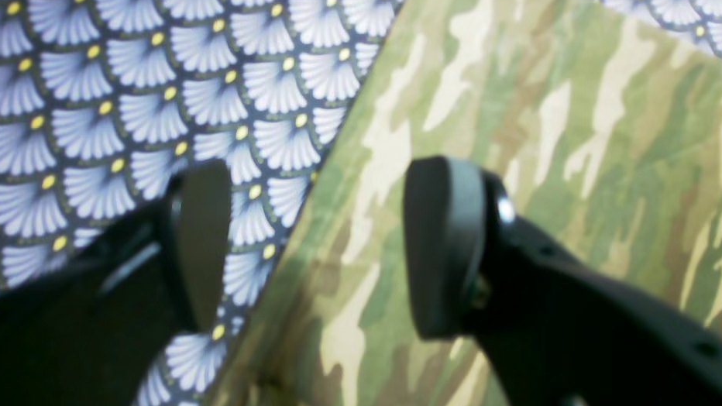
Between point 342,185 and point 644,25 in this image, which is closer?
point 342,185

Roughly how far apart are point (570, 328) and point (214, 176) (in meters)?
0.078

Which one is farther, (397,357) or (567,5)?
(567,5)

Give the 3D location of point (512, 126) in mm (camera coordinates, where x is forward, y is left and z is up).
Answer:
(217, -74, 38)

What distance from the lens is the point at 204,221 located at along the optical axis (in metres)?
0.093

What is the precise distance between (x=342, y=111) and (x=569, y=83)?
0.118 meters

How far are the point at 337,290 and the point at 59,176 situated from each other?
0.133 metres

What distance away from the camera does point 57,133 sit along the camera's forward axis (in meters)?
0.177

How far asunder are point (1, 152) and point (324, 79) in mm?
149

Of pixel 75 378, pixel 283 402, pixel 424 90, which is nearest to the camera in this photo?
pixel 75 378

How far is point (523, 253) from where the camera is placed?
0.080 meters

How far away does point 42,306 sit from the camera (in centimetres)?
5.6

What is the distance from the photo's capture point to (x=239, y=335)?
0.177 meters

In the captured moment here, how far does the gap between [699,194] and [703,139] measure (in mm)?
30

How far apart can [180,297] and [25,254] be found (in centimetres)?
13.1

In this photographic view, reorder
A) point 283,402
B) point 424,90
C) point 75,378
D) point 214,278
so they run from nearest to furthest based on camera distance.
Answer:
1. point 75,378
2. point 214,278
3. point 283,402
4. point 424,90

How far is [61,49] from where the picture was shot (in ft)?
0.602

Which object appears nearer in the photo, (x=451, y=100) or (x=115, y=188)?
(x=115, y=188)

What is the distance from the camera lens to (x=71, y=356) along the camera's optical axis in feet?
0.195

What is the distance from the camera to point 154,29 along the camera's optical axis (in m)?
0.193

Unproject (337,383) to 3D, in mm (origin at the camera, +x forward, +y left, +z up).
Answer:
(181, 11, -79)

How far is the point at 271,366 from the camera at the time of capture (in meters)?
0.177

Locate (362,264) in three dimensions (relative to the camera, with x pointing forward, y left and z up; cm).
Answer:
(19.1, 0.0, -2.8)
